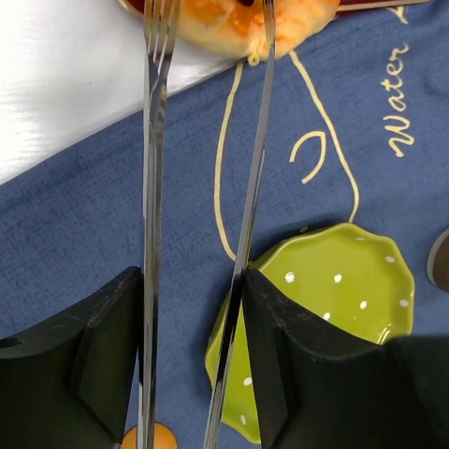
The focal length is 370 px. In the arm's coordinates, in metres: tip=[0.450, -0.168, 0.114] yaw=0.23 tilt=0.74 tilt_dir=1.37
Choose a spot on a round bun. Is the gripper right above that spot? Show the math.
Round bun: at (226, 27)
Spot straight below the gripper: (147, 224)
Error right in the picture ≈ 0.036 m
Error up in the picture ≈ 0.108 m
Picture right, in the arm's axes = (cos(yaw), sin(yaw)) = (cos(0.23), sin(0.23)) = (0.974, 0.228)
Picture up, in the arm's axes = (-sin(yaw), cos(yaw)) = (-0.228, 0.974)
Move = error right × picture right + error up × picture up = 0.036 × (0.974, 0.228) + 0.108 × (-0.228, 0.974) = (0.010, 0.113) m
Goal = tip + move = (0.450, -0.168) + (0.010, 0.113) = (0.460, -0.055) m
Distance to move = √(0.010² + 0.113²) = 0.113 m
Lined up (within 0.02 m)? 0.113 ≥ 0.02, so no
